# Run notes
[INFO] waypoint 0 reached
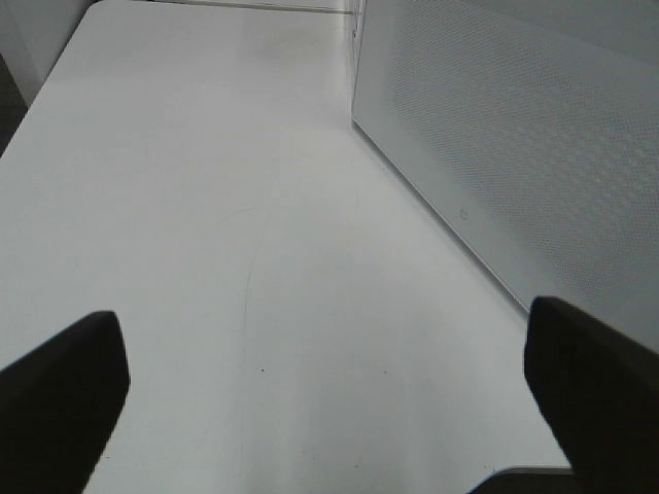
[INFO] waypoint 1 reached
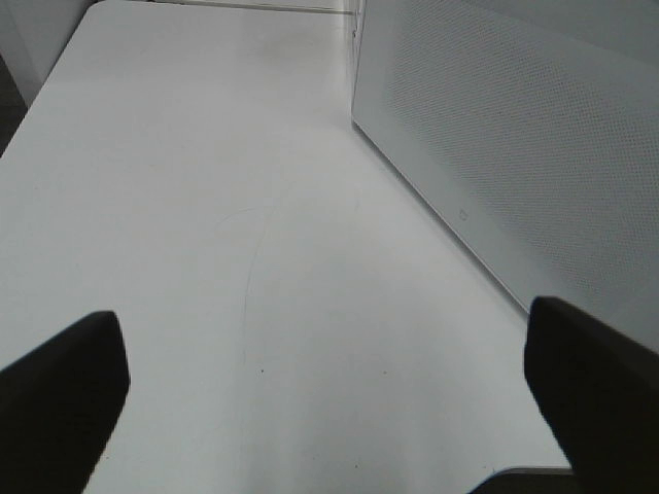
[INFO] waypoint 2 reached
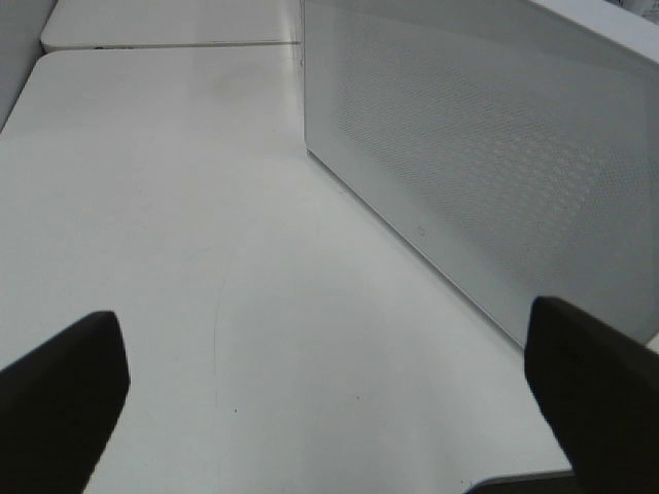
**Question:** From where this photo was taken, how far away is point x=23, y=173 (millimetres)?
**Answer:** 545

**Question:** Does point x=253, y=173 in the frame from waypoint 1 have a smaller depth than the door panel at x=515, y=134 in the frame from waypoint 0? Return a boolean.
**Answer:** False

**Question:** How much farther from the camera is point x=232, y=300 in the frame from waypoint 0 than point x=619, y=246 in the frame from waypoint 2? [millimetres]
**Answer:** 116

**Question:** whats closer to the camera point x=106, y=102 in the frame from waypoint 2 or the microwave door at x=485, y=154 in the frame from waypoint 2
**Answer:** microwave door at x=485, y=154 in the frame from waypoint 2

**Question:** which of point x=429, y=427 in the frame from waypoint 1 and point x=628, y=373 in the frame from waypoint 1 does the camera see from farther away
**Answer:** point x=429, y=427 in the frame from waypoint 1

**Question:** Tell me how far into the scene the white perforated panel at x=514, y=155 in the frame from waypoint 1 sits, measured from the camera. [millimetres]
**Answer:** 354

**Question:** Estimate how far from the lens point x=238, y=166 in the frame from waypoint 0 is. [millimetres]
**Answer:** 499

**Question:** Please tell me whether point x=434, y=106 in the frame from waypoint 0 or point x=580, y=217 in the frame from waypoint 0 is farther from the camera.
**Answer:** point x=434, y=106 in the frame from waypoint 0

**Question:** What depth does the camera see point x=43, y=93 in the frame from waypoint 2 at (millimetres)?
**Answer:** 641

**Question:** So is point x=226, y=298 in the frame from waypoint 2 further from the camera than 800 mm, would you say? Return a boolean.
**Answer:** False

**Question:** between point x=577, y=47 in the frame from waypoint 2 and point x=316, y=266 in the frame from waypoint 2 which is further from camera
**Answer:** point x=316, y=266 in the frame from waypoint 2

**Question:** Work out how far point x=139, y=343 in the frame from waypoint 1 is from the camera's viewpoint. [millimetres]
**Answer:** 375

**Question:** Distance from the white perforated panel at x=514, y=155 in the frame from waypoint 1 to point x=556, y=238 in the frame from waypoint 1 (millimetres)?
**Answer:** 63

